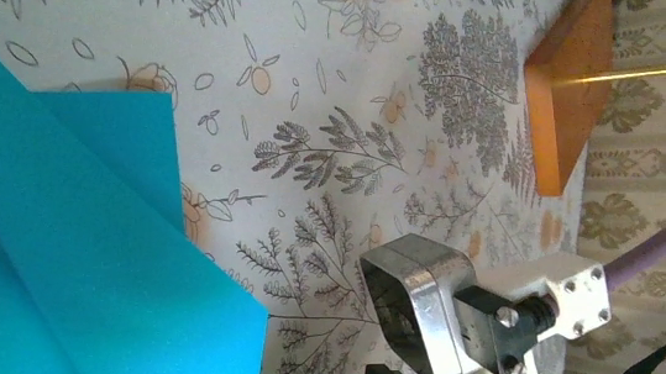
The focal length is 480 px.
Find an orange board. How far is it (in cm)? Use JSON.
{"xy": [573, 51], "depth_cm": 39.8}
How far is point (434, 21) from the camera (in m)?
0.257
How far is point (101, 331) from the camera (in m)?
0.129
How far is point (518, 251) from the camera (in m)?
0.401
